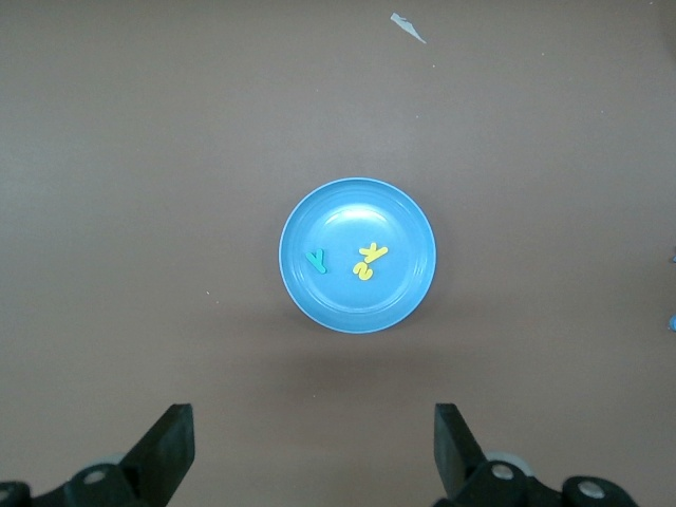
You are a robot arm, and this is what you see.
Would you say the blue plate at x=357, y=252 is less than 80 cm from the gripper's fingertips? yes
